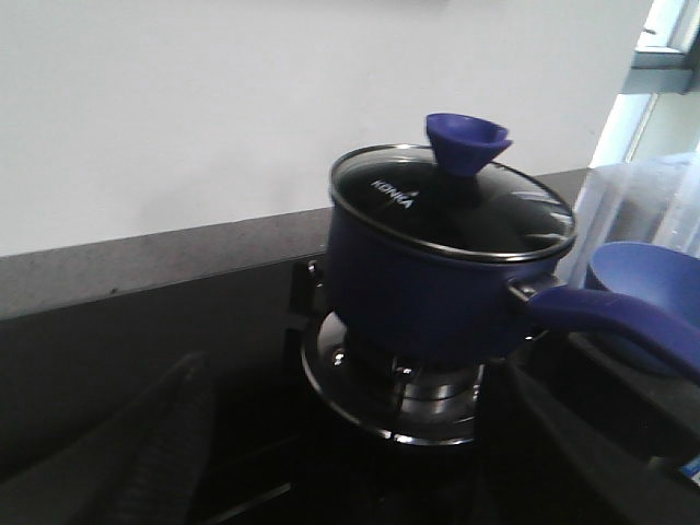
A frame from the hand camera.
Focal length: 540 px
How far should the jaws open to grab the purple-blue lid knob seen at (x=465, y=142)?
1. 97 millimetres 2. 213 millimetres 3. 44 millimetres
3

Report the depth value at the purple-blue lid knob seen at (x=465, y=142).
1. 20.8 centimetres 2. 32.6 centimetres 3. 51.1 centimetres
2

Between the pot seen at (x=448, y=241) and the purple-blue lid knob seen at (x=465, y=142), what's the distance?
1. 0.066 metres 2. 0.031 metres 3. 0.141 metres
1

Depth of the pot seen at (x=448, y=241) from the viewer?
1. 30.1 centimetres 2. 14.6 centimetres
1

